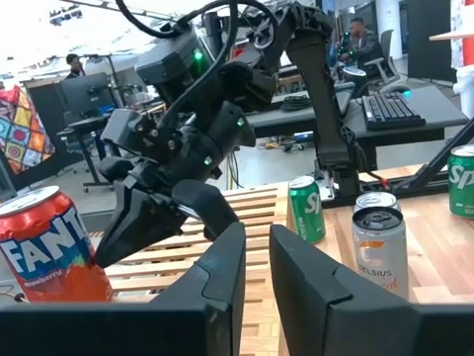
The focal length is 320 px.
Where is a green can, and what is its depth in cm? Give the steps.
Location: (472, 162)
Endpoints: (471, 144), (471, 218)
Span in pixels = 218 − 144 = 74 px
Actual span ≈ 12.9 cm
Distance = focal length × actual span ÷ span in pixels = 320 × 12.9 ÷ 74 = 55.8 cm
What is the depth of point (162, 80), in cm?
29.3
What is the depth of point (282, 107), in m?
1.194
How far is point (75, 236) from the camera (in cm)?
28.5
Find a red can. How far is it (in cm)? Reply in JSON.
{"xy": [39, 232], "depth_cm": 26.2}
